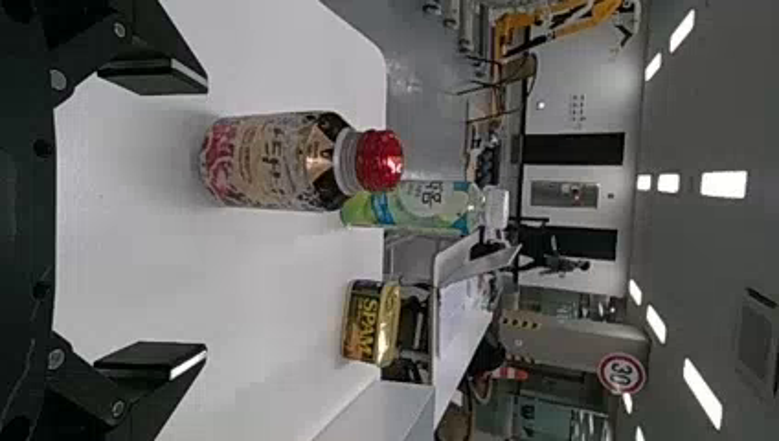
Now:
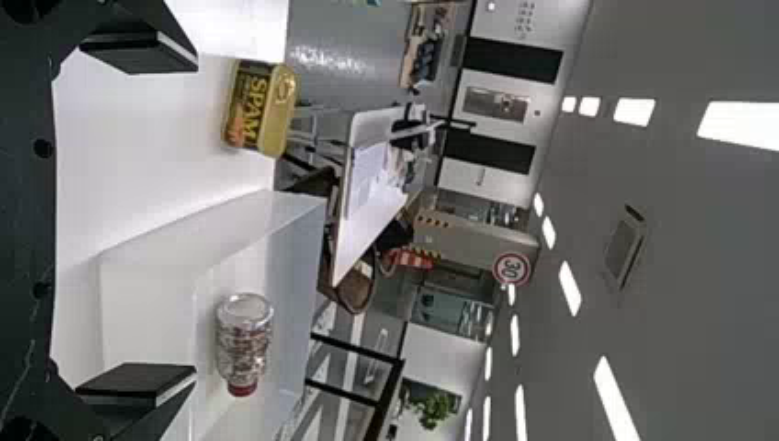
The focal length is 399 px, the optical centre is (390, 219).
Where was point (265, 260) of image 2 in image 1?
out of view
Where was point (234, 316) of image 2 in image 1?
out of view
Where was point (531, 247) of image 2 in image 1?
[638, 341]
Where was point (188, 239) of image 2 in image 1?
out of view
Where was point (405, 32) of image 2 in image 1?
[463, 148]
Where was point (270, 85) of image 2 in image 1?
[381, 304]
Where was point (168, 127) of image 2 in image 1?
[303, 367]
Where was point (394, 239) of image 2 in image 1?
[486, 363]
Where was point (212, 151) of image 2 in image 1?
[334, 367]
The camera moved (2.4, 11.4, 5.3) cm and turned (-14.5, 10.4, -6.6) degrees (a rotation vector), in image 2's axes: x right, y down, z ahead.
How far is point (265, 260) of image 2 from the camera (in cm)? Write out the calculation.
Same point in image 1: out of view, so can't triangulate
Depth ≈ 56.6 cm
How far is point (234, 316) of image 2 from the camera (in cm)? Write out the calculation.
Same point in image 1: out of view, so can't triangulate
Depth ≈ 44.5 cm
